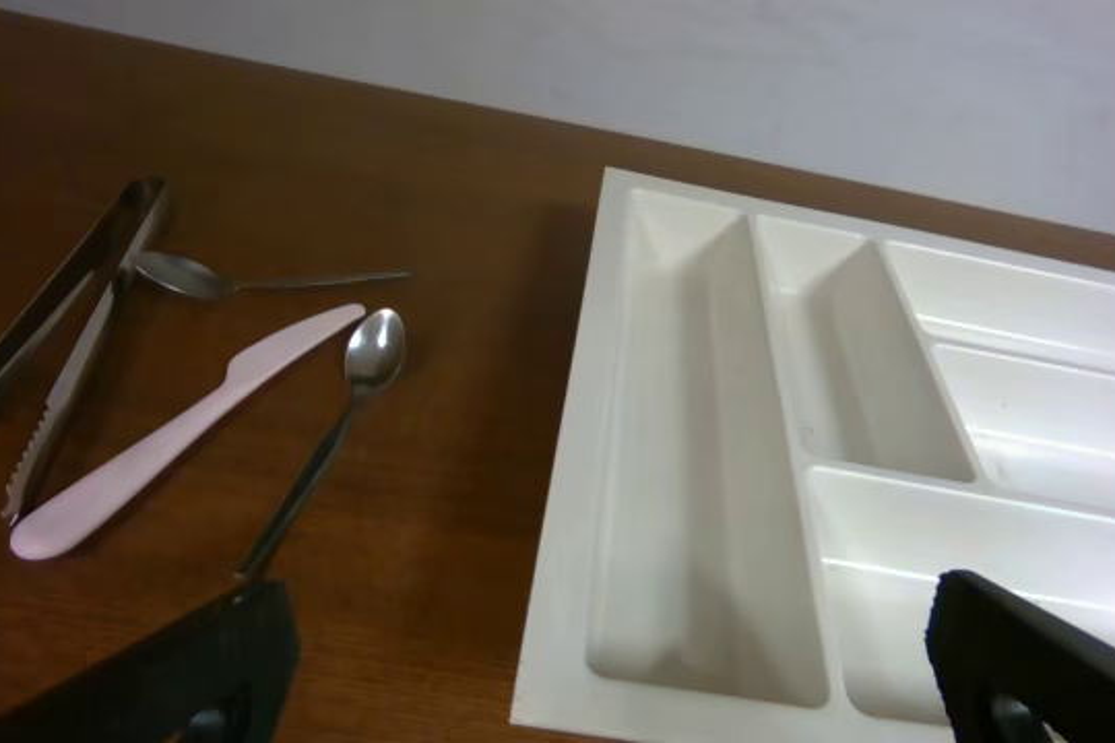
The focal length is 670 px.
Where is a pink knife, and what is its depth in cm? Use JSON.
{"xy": [75, 512], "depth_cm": 23.2}
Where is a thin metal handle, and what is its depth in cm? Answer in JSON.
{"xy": [323, 453], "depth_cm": 27.9}
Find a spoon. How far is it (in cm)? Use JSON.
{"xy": [374, 353], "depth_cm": 30.7}
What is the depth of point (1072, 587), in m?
0.288
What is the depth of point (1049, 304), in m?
0.435
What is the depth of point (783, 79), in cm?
56.2
